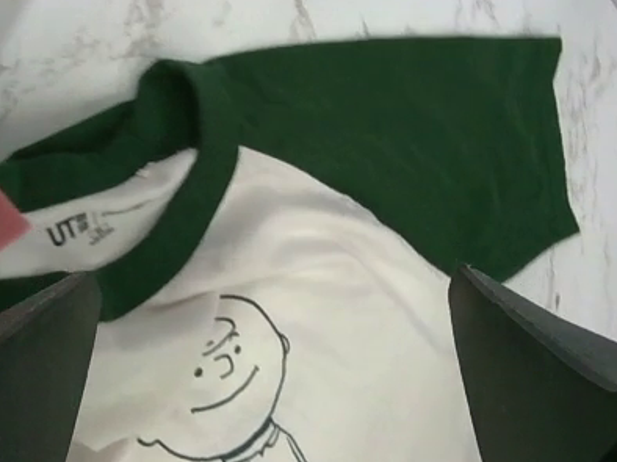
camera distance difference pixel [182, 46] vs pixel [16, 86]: 5.4 cm.
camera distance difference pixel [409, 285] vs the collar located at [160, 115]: 12.9 cm.
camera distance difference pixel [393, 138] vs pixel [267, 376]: 6.2 cm.
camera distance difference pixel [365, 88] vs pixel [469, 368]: 28.6 cm.
